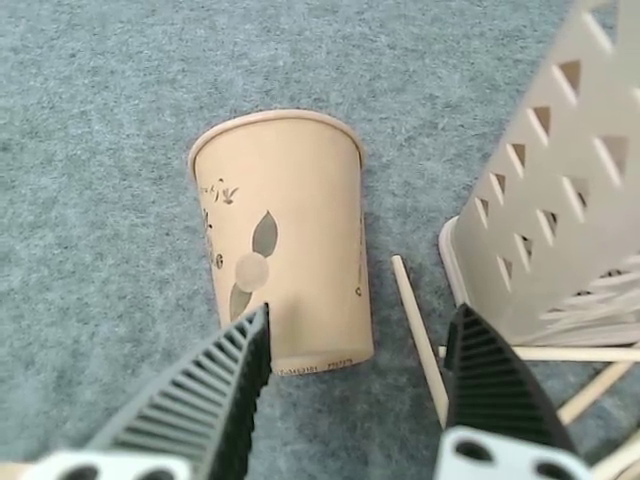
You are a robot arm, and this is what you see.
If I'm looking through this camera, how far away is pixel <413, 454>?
about 19.0 cm
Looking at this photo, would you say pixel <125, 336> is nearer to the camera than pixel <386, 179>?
yes
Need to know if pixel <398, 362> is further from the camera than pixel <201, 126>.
no
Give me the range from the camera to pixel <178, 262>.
about 21.8 cm
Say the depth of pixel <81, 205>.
about 22.5 cm
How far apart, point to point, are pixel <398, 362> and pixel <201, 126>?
about 15.6 cm
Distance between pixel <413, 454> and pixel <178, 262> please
about 13.5 cm
